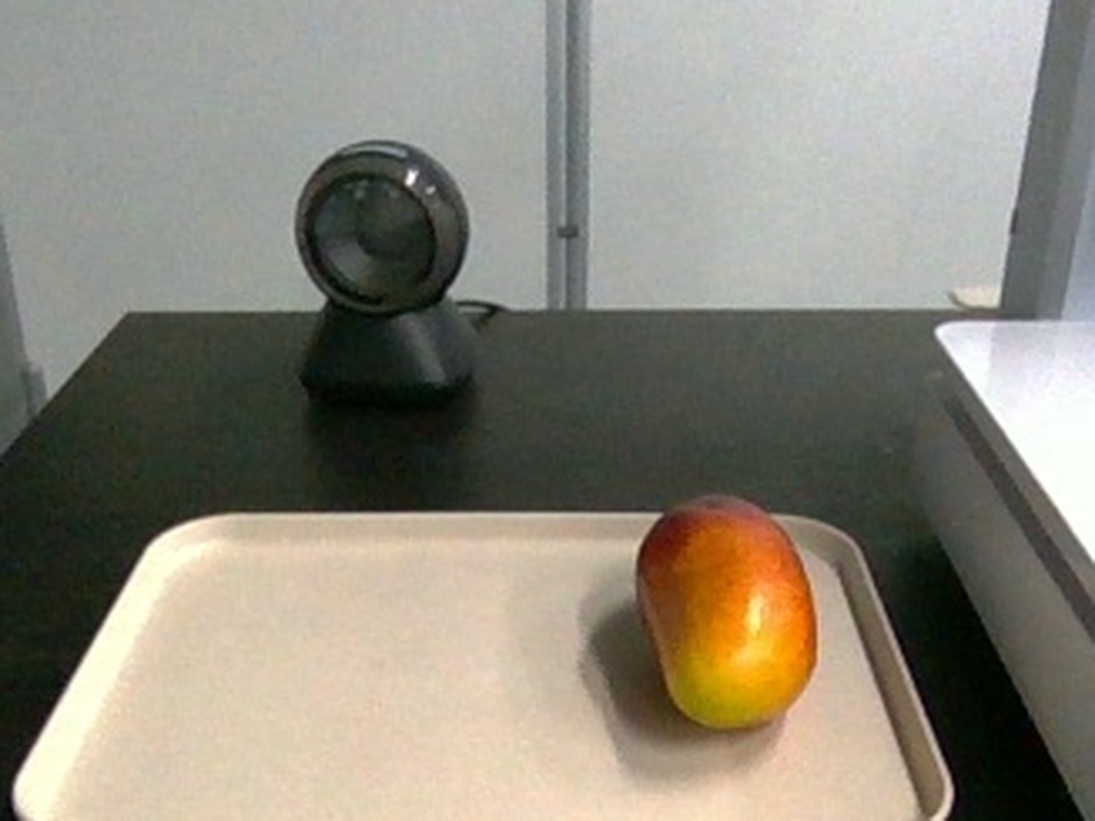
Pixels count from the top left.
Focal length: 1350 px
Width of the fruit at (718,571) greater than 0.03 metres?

Yes.

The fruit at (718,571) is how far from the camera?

Its depth is about 463 millimetres.

